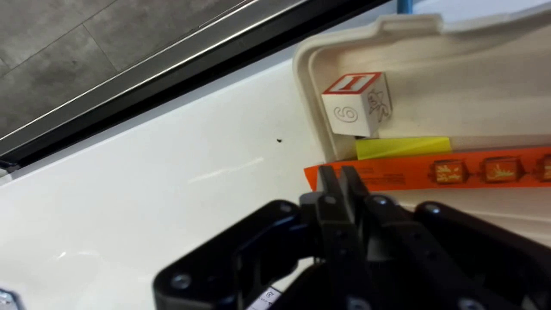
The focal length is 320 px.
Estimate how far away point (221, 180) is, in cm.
29.8
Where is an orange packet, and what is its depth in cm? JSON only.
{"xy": [486, 169], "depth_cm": 18.4}
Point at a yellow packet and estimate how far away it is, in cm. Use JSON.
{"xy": [402, 147], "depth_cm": 21.0}
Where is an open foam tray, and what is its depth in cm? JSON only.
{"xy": [456, 97], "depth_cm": 18.7}
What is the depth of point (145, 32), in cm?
114.3
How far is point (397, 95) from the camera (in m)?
0.199
